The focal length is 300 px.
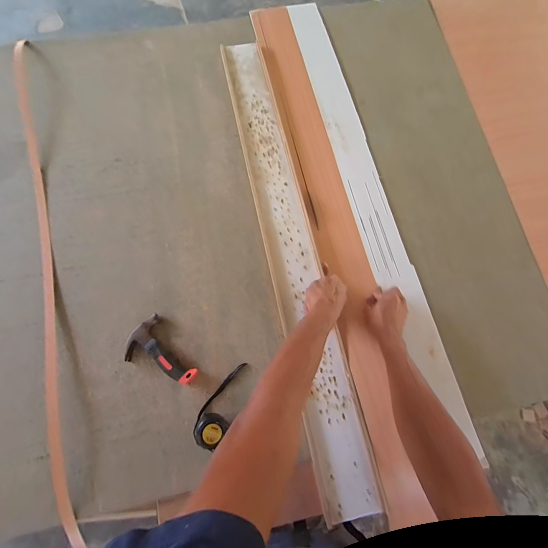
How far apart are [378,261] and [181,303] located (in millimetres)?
454

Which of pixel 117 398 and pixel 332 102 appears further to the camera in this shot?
pixel 332 102

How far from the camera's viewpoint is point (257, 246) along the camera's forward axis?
69.8cm

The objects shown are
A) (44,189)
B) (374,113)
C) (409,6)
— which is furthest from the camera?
(409,6)

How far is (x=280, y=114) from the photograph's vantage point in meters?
0.798

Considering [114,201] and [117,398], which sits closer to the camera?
[117,398]

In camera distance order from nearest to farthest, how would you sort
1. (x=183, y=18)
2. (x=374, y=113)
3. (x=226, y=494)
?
(x=226, y=494) < (x=374, y=113) < (x=183, y=18)

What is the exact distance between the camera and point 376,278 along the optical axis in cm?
68.1

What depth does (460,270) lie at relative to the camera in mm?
686

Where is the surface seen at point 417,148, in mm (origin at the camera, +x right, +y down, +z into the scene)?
(372, -324, 783)

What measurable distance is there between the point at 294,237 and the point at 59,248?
0.540m

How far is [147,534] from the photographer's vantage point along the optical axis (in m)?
0.227

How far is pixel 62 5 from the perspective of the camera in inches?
73.27

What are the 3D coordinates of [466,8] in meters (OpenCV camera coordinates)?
(0.681, -0.940, 1.069)

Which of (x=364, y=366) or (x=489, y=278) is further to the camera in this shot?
(x=489, y=278)

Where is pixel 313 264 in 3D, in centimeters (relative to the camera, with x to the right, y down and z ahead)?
(8.9, -2.1, 67.5)

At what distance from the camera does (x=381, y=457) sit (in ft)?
1.844

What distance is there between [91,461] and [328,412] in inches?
17.89

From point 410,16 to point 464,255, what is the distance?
80.0 cm

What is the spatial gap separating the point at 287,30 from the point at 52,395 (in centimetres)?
110.3

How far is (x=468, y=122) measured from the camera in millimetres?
786

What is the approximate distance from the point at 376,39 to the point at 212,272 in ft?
2.850

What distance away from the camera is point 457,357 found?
635mm
